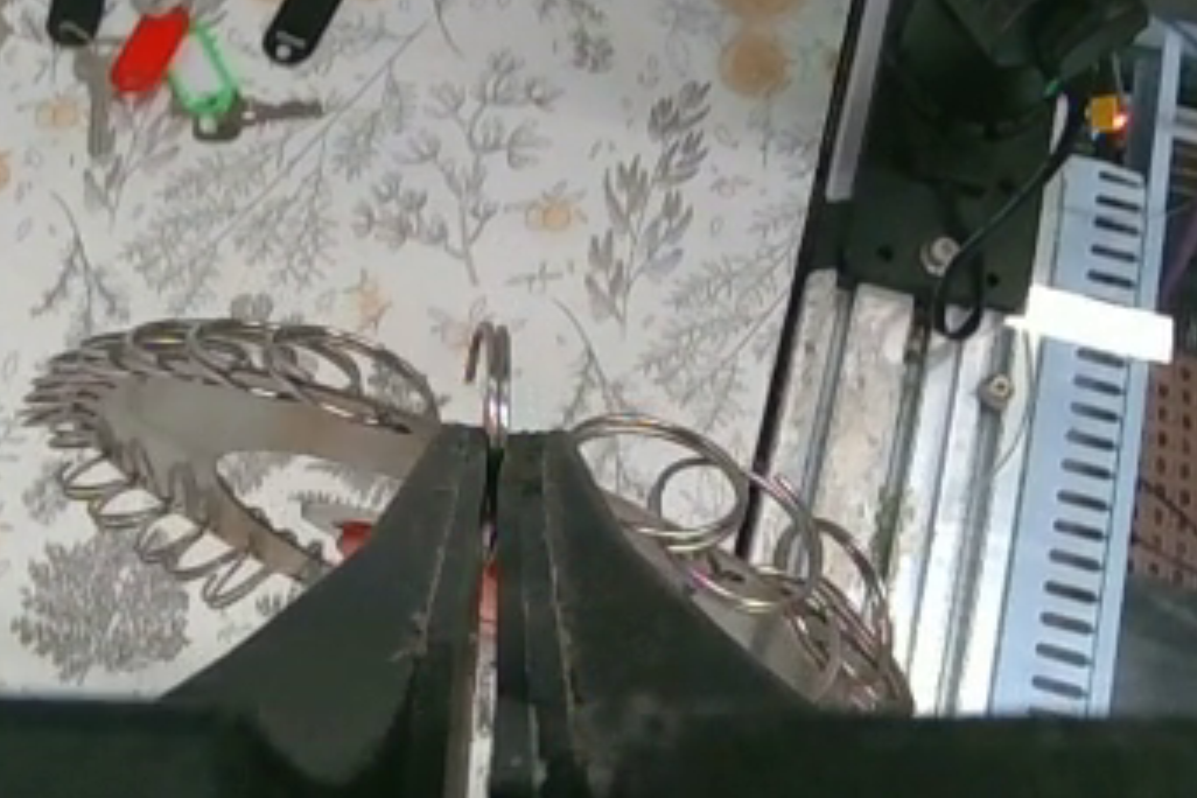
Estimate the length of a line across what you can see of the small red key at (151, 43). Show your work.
Real size ≈ 3.8 cm
Opposite edges: (127, 92), (168, 11)
Size in the image = sqrt((168 - 127)^2 + (92 - 11)^2) = 91 px
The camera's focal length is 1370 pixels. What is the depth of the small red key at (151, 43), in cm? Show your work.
Depth = focal length * real size / size in the image = 1370 * 3.8 / 91 = 57.2 cm
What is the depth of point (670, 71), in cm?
55.2
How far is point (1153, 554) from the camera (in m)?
0.483
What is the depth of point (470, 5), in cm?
56.5
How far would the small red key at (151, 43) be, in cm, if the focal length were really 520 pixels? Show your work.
Depth = focal length * real size / size in the image = 520 * 3.8 / 91 = 21.7 cm
